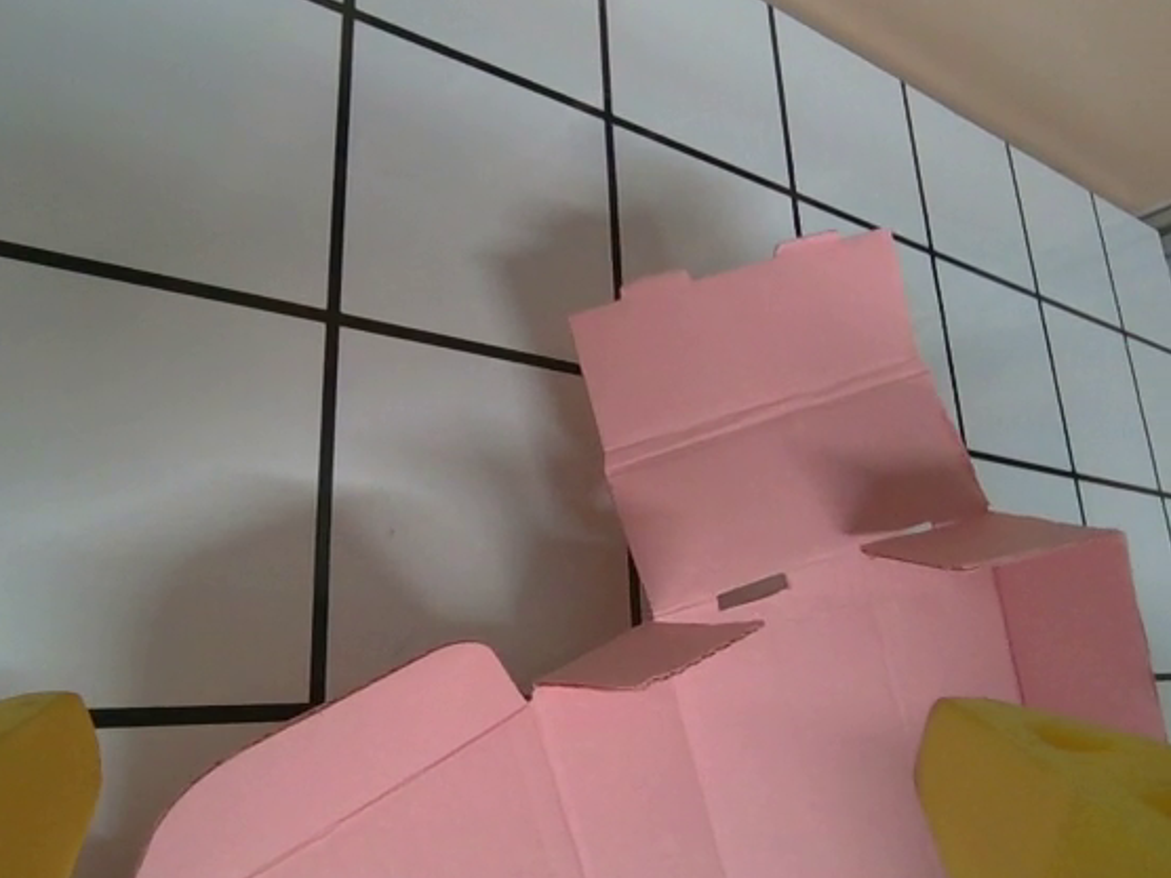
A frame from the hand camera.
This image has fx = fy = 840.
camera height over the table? It's 199 mm up.
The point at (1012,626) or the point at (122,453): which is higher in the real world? It's the point at (1012,626).
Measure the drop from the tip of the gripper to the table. I'd estimate 114 mm.
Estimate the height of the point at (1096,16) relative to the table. It's 61 mm up.
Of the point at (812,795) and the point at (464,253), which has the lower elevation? It's the point at (464,253).
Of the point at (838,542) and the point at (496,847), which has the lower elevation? The point at (496,847) is lower.
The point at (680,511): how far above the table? Its height is 36 mm.
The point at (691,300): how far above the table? Its height is 49 mm.
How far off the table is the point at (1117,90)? It's 41 mm up.
